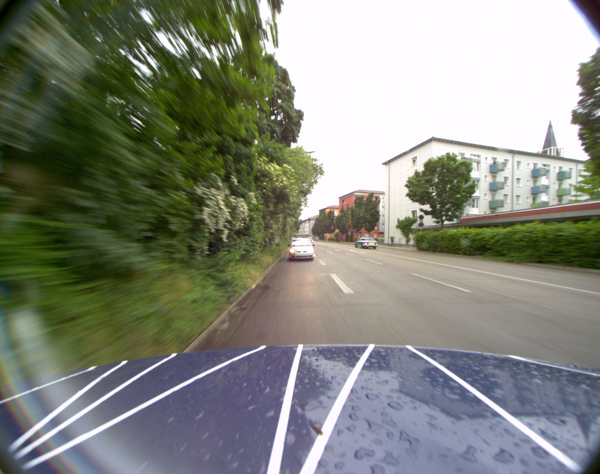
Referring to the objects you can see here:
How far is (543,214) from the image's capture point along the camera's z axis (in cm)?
1644

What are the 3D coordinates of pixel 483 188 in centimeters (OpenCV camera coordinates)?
(2757, -774, 3187)

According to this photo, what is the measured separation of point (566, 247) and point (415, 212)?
73.0 feet

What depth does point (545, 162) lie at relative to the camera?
116 feet

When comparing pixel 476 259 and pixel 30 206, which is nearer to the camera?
pixel 30 206

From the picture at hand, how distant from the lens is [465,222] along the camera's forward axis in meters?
24.5

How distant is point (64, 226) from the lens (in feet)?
7.38

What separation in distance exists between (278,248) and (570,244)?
16570 mm

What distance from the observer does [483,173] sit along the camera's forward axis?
1252 inches

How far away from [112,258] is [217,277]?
8.96 feet

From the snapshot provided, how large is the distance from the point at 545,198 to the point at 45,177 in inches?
2209

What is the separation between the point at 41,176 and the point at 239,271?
16.9ft

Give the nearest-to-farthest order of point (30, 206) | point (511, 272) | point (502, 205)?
point (30, 206) → point (511, 272) → point (502, 205)

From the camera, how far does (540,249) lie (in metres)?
12.3

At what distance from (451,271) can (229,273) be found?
31.4 ft

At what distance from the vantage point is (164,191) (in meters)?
3.95

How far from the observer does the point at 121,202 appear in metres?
2.45

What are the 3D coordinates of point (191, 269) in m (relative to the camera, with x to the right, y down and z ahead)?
(-2.51, 0.70, 4.83)

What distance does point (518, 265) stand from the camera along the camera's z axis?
12.7 meters

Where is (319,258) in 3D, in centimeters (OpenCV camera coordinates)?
(139, 151, 1638)

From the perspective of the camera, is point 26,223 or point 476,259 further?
point 476,259

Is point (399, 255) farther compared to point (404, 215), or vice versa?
point (404, 215)

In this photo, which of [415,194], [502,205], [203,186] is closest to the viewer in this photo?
[203,186]
